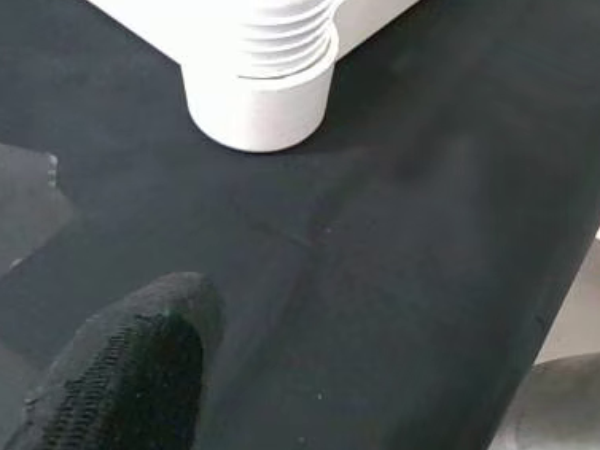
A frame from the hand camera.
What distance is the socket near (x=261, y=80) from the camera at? 8.6 inches
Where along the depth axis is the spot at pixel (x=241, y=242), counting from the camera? 9.0 inches
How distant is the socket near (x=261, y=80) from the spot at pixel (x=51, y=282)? 3.7 inches
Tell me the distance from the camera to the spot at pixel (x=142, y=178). 9.6 inches
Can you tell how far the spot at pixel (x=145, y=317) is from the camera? 3.3 inches
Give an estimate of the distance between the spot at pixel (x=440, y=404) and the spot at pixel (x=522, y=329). 1.6 inches
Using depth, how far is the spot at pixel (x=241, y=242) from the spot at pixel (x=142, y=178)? 1.8 inches
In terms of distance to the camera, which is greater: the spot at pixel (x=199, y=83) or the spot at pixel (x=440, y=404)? the spot at pixel (x=199, y=83)
